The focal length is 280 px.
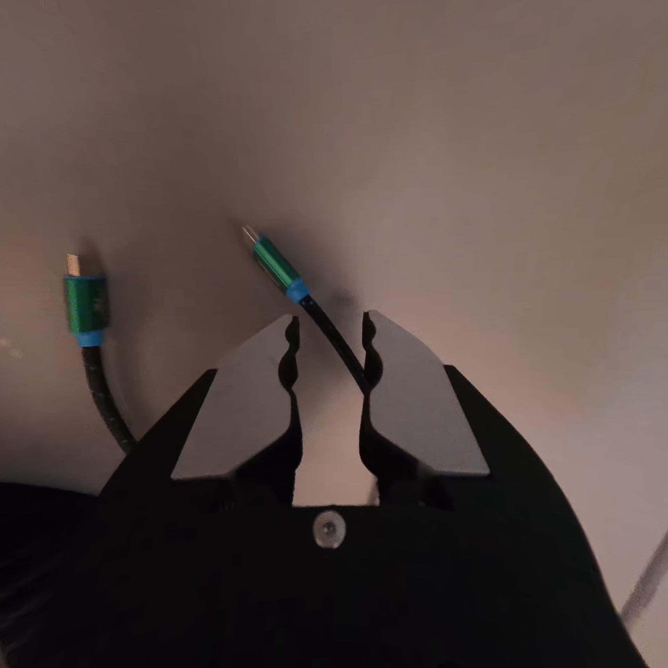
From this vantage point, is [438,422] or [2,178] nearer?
[438,422]

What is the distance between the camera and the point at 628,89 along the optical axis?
14.6 centimetres

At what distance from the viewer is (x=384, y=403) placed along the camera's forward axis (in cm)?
8.0

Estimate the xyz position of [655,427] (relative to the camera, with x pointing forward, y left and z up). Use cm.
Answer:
(20.1, -23.1, -6.7)

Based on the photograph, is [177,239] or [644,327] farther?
[644,327]

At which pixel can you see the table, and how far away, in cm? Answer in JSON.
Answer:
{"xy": [397, 144], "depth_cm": 14.1}

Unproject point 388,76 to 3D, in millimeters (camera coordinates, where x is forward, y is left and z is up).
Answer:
(134, -26, 123)

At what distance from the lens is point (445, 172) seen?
0.146 metres

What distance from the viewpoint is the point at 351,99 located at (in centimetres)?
13.4

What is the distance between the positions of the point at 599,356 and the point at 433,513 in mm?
203

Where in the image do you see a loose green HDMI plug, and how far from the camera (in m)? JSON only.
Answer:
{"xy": [276, 267], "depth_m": 0.132}

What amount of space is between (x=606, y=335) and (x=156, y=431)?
245 millimetres

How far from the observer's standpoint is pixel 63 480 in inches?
6.37

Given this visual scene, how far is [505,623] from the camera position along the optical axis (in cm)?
4.0

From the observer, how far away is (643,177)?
158 mm

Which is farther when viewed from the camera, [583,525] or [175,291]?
[583,525]

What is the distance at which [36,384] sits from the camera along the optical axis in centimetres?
14.8

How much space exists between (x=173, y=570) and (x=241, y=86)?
0.174 metres

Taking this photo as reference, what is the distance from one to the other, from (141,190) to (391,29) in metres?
0.139
